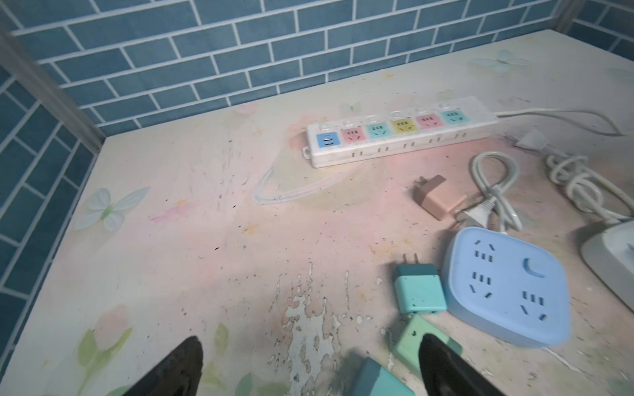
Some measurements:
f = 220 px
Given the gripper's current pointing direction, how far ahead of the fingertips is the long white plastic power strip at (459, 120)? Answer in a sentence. The long white plastic power strip at (459, 120) lies ahead of the gripper tips, along the gripper axis, by 0.311 meters.
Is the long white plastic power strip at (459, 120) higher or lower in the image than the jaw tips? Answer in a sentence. In the image, the long white plastic power strip at (459, 120) appears higher than the jaw tips.
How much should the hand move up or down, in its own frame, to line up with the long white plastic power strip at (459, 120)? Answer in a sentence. The up/down move of the end effector in its own frame that lines it up with the long white plastic power strip at (459, 120) is 0.051 meters up.
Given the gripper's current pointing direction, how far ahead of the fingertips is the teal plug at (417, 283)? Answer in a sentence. The teal plug at (417, 283) lies ahead of the gripper tips, along the gripper axis, by 0.108 meters.
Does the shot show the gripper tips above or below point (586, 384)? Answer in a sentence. In the shot, the gripper tips are above point (586, 384).
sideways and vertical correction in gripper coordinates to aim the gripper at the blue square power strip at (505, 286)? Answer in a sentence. The in-plane displacement from the gripper axis to the blue square power strip at (505, 286) amounts to 0.189 meters right and 0.068 meters down.
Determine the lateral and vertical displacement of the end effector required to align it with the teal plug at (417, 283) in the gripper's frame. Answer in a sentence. Aligning the claw with the teal plug at (417, 283) in the end effector's frame takes 0.109 meters right and 0.075 meters down.
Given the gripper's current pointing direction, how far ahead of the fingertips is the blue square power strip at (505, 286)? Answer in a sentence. The blue square power strip at (505, 286) lies ahead of the gripper tips, along the gripper axis, by 0.098 meters.
